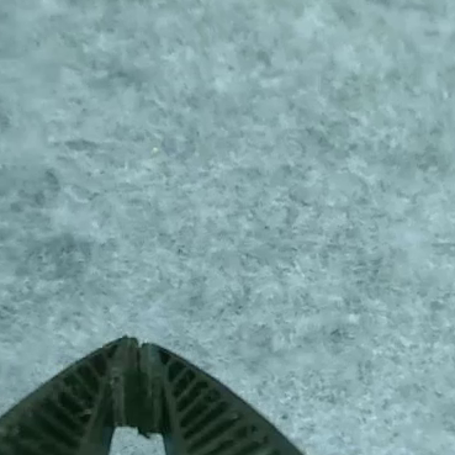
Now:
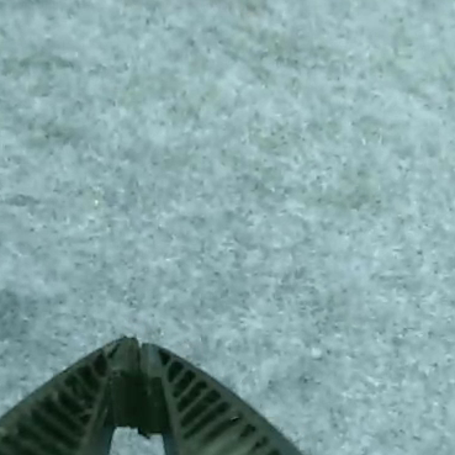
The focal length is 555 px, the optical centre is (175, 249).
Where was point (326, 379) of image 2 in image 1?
[359, 335]
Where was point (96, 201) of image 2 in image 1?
[155, 148]
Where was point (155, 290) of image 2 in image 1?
[204, 240]
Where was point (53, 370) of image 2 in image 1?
[105, 308]
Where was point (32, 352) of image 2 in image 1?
[86, 290]
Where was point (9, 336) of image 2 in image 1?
[65, 275]
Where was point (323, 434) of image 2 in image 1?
[348, 384]
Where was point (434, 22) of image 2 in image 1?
out of view
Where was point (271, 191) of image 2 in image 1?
[335, 147]
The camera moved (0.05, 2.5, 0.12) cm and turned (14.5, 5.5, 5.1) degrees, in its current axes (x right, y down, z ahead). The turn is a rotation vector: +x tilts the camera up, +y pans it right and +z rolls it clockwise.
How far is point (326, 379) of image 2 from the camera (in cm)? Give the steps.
Match in image 1: (359, 335)
Lens distortion: small
Corrected for the turn = (359, 335) rotated by (-14.5, -5.5, -5.1) degrees = (326, 467)
Shift in y = 467 − 379 = 88 px
Pixels from centre = 467 − 249 = 218 px
Depth = (focal length × move down − pixels from centre × move ahead) ÷ shift = (555 × 2.5 − 218 × 0.12) ÷ 88 = (1387.5 − 26.16) ÷ 88 = 1361.34 ÷ 88 = 15.5 cm
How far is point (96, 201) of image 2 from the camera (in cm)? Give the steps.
Match in image 1: (155, 148)
Lens distortion: small
Corrected for the turn = (155, 148) rotated by (-14.5, -5.5, -5.1) degrees = (99, 294)
Shift in y = 294 − 201 = 93 px
Pixels from centre = 294 − 249 = 45 px
Depth = (focal length × move down − pixels from centre × move ahead) ÷ shift = (555 × 2.5 − 45 × 0.12) ÷ 93 = (1387.5 − 5.4) ÷ 93 = 1382.1 ÷ 93 = 14.9 cm
